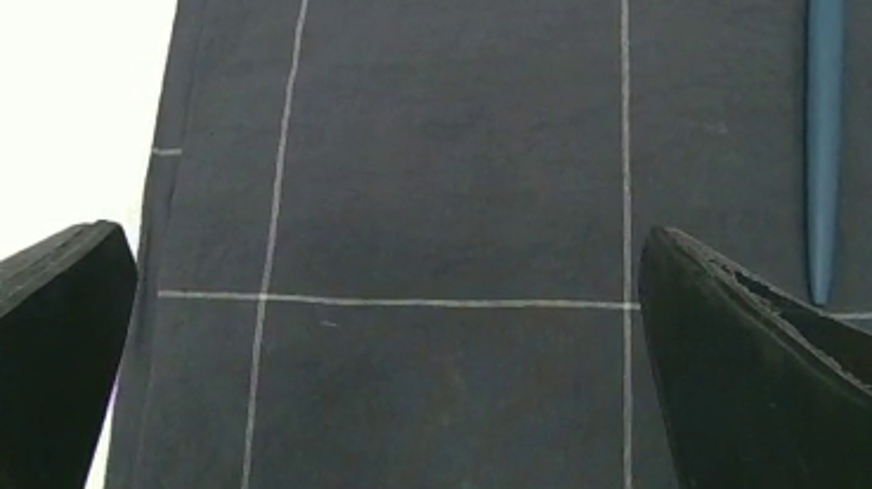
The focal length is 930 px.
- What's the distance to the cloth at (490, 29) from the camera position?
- 9.8 inches
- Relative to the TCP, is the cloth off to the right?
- yes
